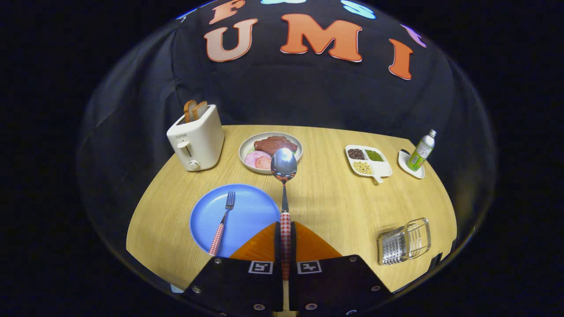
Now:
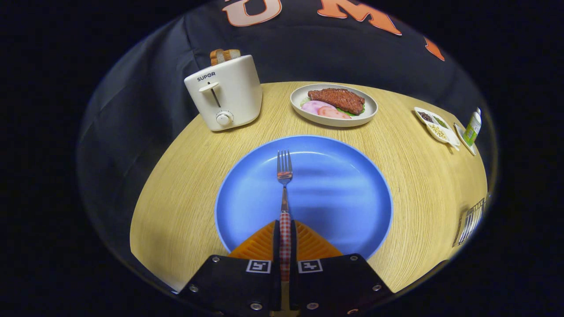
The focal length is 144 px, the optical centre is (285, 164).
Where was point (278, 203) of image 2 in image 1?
[221, 221]
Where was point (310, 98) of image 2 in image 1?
[254, 148]
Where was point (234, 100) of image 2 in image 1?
[200, 152]
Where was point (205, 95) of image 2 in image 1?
[181, 149]
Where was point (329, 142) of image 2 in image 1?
[254, 189]
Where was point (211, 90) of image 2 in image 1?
[185, 146]
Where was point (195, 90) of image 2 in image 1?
[174, 143]
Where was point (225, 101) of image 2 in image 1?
[194, 153]
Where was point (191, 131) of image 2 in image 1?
[171, 166]
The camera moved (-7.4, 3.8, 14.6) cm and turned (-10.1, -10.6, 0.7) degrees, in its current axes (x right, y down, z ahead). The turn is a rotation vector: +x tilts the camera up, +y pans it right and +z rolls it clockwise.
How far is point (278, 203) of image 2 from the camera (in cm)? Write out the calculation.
Same point in image 1: (221, 221)
Lens distortion: too large to triangulate
Depth by eye ≈ 16.7 cm
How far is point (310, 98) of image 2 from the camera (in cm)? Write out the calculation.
Same point in image 1: (254, 148)
Lens distortion: too large to triangulate
Depth by eye ≈ 31.7 cm
